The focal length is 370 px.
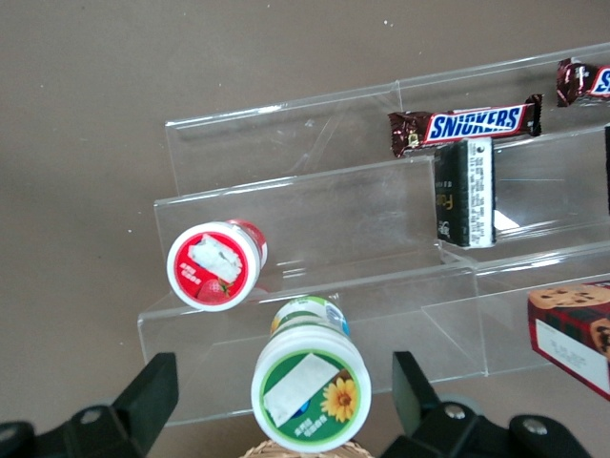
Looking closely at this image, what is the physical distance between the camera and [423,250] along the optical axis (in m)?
0.315

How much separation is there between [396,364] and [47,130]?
0.427m

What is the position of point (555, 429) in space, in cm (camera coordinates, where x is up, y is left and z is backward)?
(-4.8, -5.9, -8.8)

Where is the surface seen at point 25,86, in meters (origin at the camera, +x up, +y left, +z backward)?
(0.150, 0.298, -0.381)

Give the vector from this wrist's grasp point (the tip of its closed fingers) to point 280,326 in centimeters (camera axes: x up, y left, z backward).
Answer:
(0.1, 0.6, -4.3)

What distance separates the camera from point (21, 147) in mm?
386

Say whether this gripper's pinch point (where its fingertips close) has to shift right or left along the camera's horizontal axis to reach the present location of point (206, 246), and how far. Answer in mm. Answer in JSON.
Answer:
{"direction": "left", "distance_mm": 52}

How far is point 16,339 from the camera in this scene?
0.399m

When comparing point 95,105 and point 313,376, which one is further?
point 95,105

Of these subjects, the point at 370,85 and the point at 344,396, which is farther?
the point at 370,85

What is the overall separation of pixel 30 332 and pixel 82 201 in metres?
0.157

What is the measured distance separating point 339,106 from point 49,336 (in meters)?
0.402

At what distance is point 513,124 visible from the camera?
1.112 ft

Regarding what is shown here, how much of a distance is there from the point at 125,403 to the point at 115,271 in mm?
329

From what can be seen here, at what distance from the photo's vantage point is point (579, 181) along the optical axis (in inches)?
13.64

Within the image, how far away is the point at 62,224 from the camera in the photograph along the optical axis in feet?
1.284

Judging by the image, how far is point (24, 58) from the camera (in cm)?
37.9

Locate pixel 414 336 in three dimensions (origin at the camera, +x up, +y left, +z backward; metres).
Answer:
(-0.074, -0.072, -0.253)

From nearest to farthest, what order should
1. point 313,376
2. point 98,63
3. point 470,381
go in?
point 313,376
point 98,63
point 470,381

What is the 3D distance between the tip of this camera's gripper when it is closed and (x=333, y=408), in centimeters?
3.4

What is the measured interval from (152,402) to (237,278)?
0.108 meters

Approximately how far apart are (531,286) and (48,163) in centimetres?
46.5

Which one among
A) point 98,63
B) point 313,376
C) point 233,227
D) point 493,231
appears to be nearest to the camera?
point 313,376

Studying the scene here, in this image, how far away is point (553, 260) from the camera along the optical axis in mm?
249

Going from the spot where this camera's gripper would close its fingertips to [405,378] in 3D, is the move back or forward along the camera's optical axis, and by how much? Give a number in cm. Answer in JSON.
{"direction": "back", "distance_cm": 3.6}

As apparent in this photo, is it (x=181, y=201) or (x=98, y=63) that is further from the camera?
(x=98, y=63)

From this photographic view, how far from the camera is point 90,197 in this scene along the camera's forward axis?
390mm
